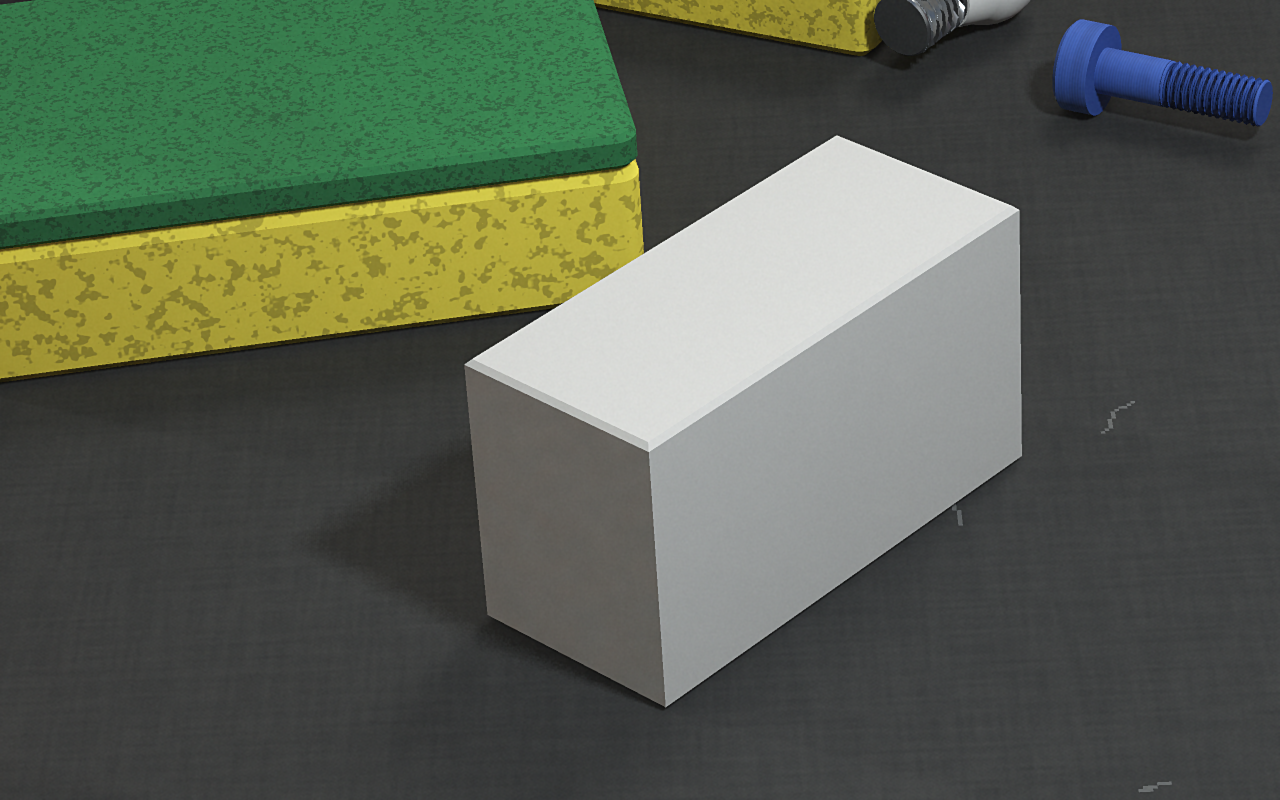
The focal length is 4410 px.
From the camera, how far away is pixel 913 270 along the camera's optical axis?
614 millimetres

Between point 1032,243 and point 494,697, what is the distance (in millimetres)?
140

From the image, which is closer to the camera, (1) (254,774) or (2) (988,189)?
(1) (254,774)

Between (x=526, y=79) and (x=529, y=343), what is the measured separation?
99 millimetres

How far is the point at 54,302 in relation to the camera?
26.60 inches

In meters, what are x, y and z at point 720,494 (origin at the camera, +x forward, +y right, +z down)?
(0.596, 0.011, 0.013)

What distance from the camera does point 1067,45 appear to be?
0.726 metres

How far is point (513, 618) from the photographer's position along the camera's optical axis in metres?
0.620

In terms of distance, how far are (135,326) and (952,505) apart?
0.132 meters

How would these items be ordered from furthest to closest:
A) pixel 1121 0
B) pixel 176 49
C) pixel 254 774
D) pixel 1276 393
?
pixel 1121 0 → pixel 176 49 → pixel 1276 393 → pixel 254 774

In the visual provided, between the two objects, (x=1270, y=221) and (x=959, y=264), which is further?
(x=1270, y=221)

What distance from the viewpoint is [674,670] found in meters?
0.603

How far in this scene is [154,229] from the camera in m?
0.673

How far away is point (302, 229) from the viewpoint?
67.6 centimetres

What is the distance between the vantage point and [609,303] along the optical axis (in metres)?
0.611

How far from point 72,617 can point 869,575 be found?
11.4cm

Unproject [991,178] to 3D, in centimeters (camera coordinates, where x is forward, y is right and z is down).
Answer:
(71.9, 5.7, -3.6)

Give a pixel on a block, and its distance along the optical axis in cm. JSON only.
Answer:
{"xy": [746, 415], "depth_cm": 59.5}
